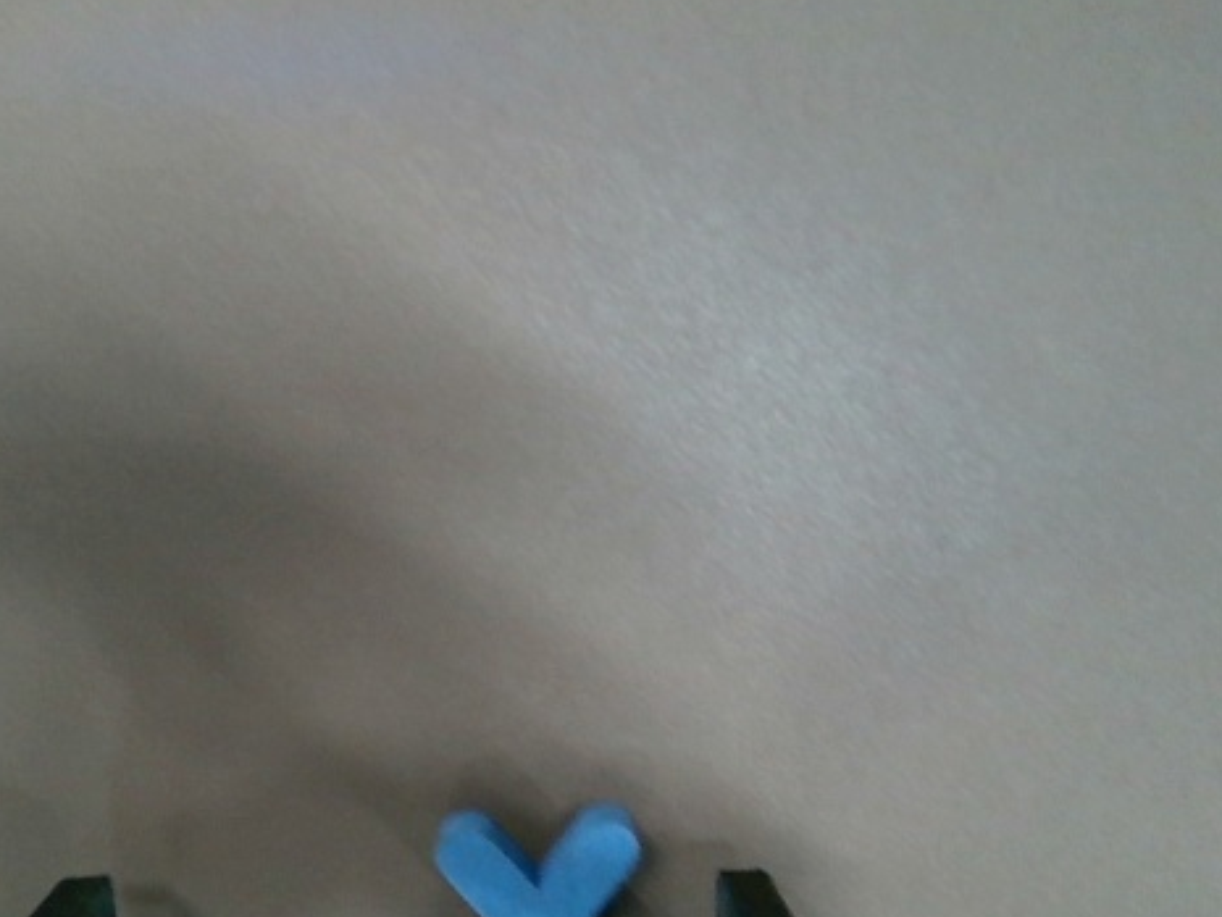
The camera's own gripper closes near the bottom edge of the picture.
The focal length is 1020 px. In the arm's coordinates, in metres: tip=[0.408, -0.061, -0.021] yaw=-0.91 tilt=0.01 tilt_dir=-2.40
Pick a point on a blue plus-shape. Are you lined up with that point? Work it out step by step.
Blue plus-shape: at (542, 910)
Going straight down, the gripper lands at: (420, 889)
Error right in the image ≈ 0.018 m
Error up in the image ≈ 0.007 m (as if seen from straight overhead; perspective puts the point's pixel below the landing spot)
Image right, in the arm's axes = (cos(yaw), sin(yaw)) = (cos(-0.91), sin(-0.91)) = (0.614, -0.790)
Image up, in the arm's axes = (-sin(yaw), cos(yaw)) = (0.790, 0.614)
Move = error right × image right + error up × image up = 0.018 × (0.614, -0.790) + 0.007 × (0.790, 0.614) = (0.017, -0.010) m
Target = tip + move = (0.408, -0.061) + (0.017, -0.010) = (0.425, -0.071) m
Length of the move = √(0.017² + (-0.010)²) = 0.01972 m
Lined up (within 0.02 m)? 0.01972 < 0.02, so yes
